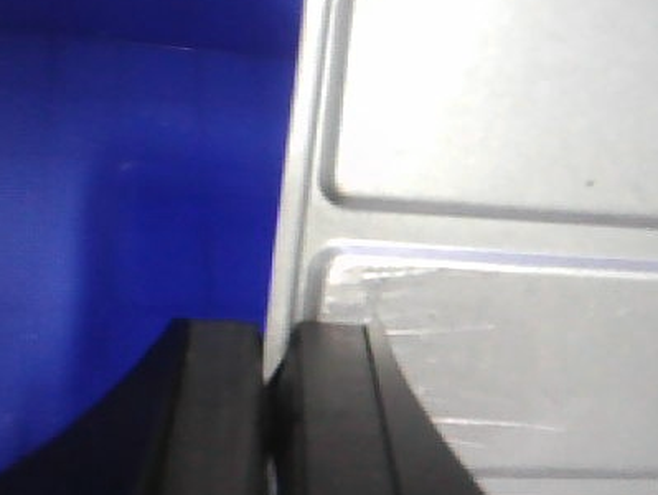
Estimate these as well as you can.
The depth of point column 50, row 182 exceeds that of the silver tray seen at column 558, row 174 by sixteen centimetres.
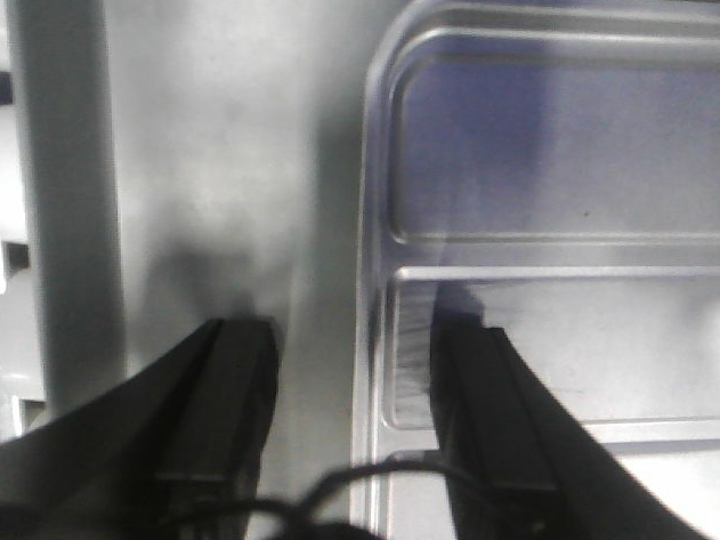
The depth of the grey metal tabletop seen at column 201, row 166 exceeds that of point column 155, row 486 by four centimetres.
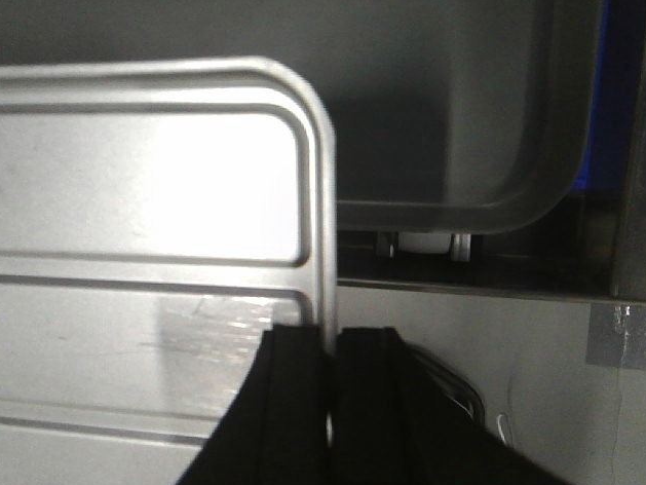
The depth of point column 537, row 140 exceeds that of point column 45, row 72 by nine centimetres.
